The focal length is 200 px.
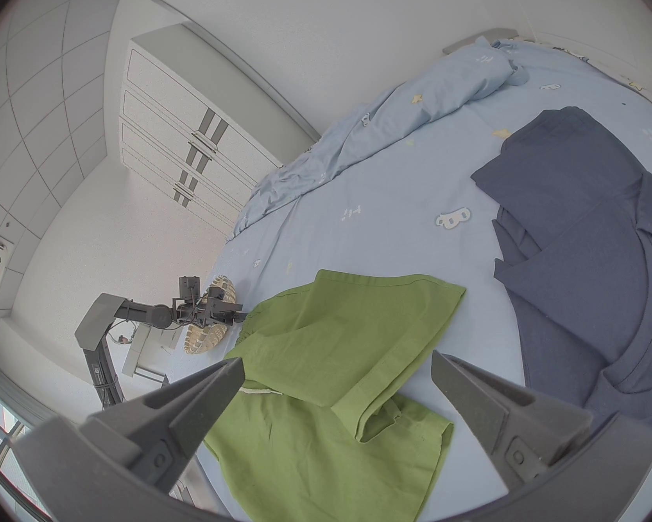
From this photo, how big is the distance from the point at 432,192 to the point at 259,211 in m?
0.843

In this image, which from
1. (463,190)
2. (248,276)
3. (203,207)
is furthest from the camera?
(203,207)

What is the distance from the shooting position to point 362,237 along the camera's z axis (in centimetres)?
36.2

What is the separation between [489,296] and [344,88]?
160.9cm

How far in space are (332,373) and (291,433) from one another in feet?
0.385

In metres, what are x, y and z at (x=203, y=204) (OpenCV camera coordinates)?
(-1.292, -0.596, 1.912)

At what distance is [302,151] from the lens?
1.473 metres

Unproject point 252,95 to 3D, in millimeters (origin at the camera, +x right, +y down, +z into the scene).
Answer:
(-553, -1225, 1199)

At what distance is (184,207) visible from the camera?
6.778ft

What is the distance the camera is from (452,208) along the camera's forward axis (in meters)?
0.257

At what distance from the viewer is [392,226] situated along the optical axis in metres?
0.325

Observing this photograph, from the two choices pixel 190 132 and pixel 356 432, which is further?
pixel 190 132

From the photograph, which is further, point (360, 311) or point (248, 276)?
point (248, 276)

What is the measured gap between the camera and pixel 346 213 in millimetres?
447

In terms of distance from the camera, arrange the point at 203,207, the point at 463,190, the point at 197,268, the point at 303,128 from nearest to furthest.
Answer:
the point at 463,190, the point at 303,128, the point at 203,207, the point at 197,268

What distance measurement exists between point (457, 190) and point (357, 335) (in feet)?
0.846

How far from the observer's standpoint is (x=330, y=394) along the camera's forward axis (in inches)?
7.42

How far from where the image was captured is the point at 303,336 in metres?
0.270

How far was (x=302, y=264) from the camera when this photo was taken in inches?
18.13

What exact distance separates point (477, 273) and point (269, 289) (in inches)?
17.83

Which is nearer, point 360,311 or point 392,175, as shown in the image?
point 360,311

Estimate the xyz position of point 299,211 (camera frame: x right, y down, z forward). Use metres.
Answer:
(-0.088, -0.161, 0.656)

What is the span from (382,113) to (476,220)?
477 mm
